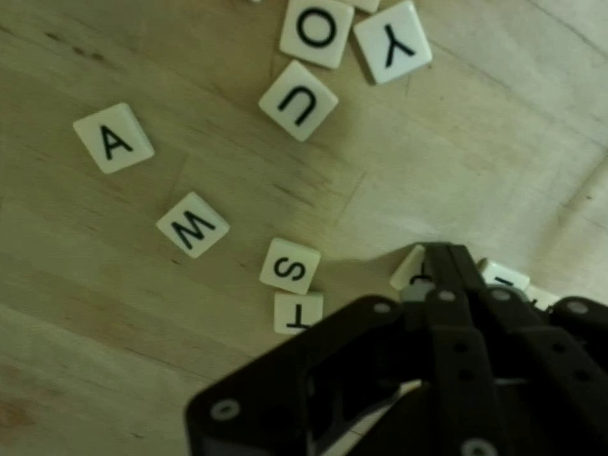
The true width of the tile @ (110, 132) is 2.0cm.
